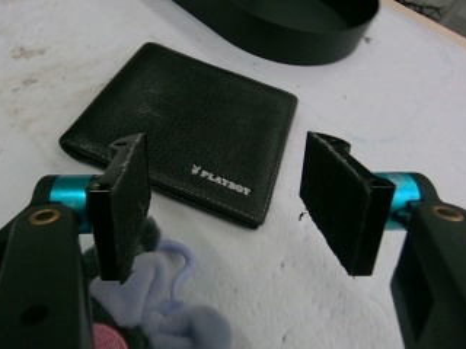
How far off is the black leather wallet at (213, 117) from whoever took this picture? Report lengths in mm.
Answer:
approx. 187 millimeters
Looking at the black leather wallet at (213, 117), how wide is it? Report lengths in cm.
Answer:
approx. 11.1 centimeters
